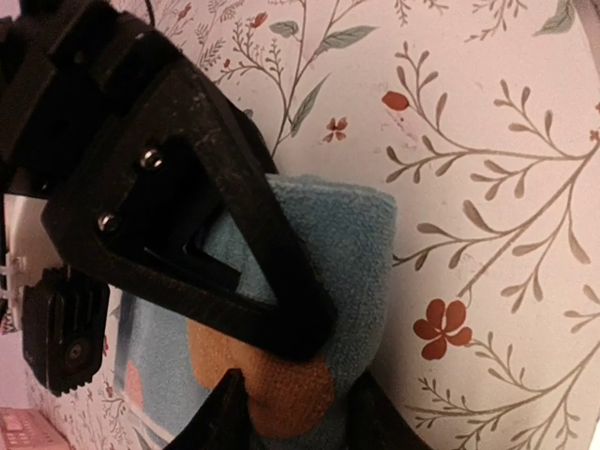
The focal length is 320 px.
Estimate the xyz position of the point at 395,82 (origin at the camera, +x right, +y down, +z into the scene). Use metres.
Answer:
(0.037, -0.052, 0.108)

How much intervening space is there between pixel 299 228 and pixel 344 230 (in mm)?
12

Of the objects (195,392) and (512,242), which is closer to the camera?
(512,242)

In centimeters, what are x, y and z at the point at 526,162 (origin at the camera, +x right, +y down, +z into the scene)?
(7.0, -1.8, 7.9)

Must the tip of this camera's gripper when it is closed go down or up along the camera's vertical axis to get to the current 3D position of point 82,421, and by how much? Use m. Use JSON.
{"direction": "down", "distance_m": 0.141}

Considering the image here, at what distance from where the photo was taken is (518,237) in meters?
0.078

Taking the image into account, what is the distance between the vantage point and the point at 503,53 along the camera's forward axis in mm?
86

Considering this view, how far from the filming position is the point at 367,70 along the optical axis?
0.116 m

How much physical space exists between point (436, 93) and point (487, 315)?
2.96 inches

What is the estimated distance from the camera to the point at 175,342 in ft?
0.419

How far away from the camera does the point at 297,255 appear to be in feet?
0.246

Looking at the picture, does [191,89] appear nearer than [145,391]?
Yes

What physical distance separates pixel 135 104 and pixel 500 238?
4.26 inches

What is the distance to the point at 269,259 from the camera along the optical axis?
0.075 meters

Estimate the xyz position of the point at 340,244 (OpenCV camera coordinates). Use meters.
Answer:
(0.011, 0.006, 0.081)

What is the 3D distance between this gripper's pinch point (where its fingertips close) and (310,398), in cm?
1.8

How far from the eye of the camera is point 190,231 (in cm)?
10.1

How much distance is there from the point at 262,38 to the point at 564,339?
0.187 metres

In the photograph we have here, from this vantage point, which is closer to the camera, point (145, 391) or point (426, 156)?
point (426, 156)

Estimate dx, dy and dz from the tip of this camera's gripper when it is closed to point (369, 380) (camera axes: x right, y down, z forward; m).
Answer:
(0.020, -0.007, -0.013)

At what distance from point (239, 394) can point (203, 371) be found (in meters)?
0.034

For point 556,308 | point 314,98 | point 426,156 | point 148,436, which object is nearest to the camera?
point 556,308

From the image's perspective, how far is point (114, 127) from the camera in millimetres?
74

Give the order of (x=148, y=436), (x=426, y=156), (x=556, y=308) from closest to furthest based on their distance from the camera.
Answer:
(x=556, y=308) → (x=426, y=156) → (x=148, y=436)

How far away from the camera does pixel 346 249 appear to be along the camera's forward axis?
8.0 cm

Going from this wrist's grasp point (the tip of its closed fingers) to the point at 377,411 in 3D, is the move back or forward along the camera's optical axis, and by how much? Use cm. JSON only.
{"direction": "back", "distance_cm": 2.7}

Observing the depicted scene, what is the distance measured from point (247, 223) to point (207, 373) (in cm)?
6.2
